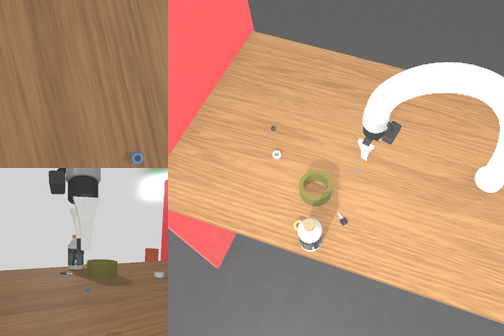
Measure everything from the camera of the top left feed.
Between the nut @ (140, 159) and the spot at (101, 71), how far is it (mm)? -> 88 mm.
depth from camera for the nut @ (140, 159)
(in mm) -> 210 mm.
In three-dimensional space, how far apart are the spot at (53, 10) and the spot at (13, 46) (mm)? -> 49 mm.
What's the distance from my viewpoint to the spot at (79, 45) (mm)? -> 217 mm.
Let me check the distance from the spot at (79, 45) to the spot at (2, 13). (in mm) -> 76 mm.
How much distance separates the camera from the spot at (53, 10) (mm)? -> 219 mm.
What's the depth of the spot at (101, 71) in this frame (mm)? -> 216 mm.
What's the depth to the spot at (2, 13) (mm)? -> 223 mm.
